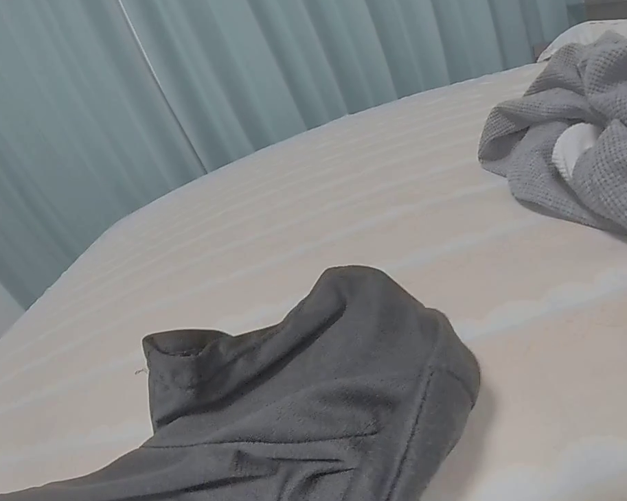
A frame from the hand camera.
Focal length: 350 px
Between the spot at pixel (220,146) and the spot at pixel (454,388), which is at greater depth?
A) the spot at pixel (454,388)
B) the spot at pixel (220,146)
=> B
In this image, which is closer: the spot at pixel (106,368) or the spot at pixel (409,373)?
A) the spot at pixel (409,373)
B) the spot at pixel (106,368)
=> A
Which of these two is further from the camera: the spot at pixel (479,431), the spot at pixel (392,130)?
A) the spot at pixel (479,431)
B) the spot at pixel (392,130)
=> B
